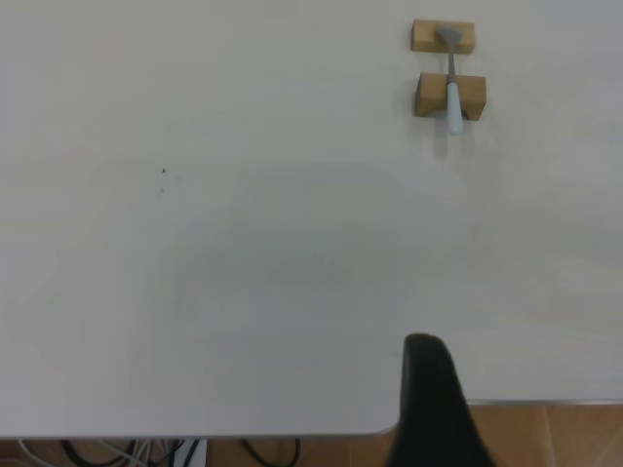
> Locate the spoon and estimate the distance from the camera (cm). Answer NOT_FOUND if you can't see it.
x=450, y=84, 53.7 cm
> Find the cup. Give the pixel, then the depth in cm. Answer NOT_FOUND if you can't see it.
NOT_FOUND
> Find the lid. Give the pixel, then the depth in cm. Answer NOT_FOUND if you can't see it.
NOT_FOUND
